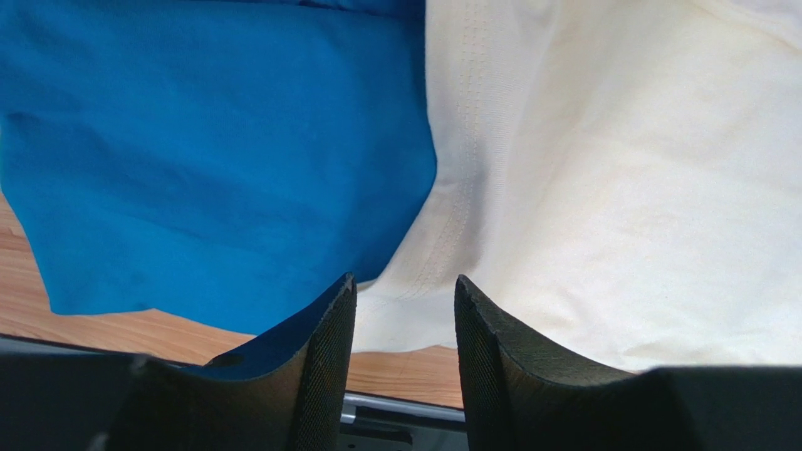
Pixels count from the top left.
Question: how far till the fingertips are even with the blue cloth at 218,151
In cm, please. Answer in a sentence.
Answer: Looking down the gripper's axis, the fingertips are behind the blue cloth at 218,151 by 5.3 centimetres.

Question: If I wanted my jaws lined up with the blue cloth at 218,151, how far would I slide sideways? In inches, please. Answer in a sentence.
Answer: The arm's lateral step to align the jaws with the blue cloth at 218,151 is 3.1 inches to the left.

